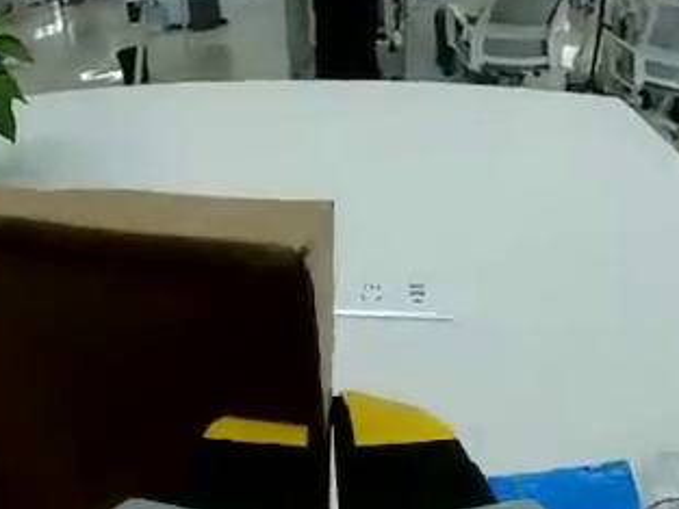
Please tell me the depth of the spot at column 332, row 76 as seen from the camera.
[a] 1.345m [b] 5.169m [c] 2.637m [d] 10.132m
c
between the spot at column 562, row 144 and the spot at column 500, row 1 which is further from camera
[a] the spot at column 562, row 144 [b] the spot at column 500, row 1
b
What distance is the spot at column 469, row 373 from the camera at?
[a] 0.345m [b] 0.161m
a
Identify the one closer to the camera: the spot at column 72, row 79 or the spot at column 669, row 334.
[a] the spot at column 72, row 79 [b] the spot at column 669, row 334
b
